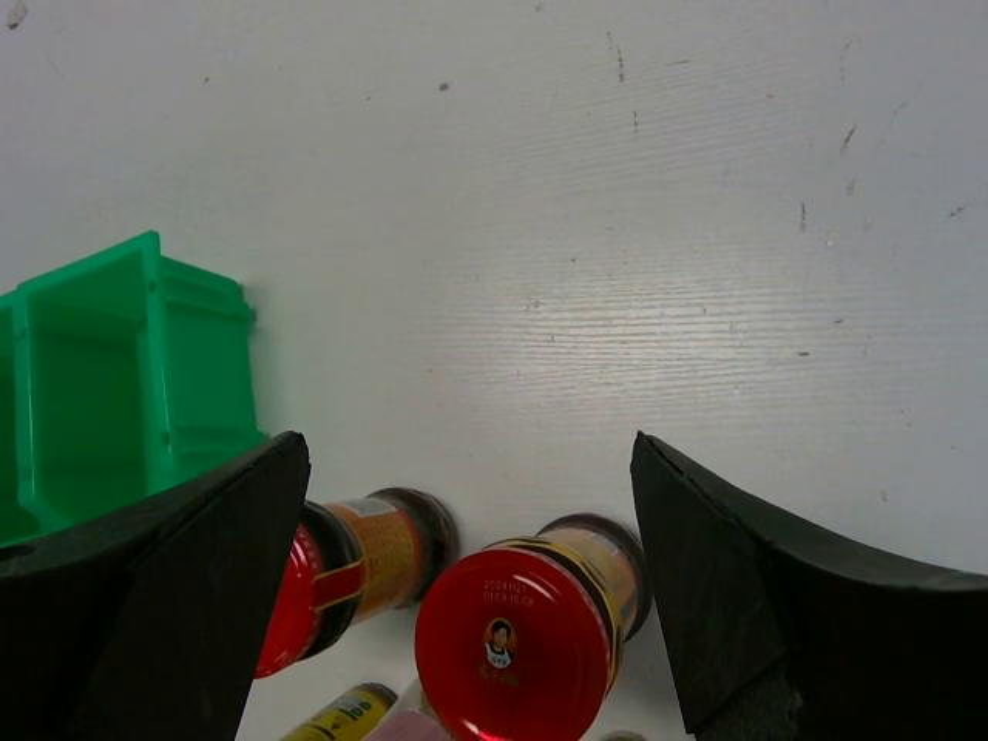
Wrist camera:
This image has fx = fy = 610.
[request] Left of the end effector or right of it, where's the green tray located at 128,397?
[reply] left
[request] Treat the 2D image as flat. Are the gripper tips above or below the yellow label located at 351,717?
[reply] above
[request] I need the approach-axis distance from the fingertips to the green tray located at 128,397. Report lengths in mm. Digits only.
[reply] 180
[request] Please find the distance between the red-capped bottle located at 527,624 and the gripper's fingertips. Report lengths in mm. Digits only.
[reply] 74
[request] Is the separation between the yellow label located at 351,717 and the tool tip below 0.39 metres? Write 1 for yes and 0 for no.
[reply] 1
